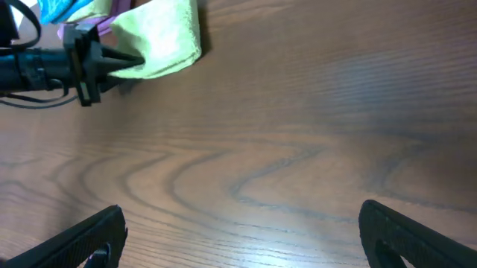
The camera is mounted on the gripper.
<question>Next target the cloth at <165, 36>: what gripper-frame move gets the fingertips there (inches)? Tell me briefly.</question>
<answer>Go 4.2 inches to the left, 2.1 inches up and 12.1 inches forward.</answer>
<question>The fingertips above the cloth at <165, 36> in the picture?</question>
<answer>No.</answer>
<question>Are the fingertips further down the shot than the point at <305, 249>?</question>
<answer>No.</answer>
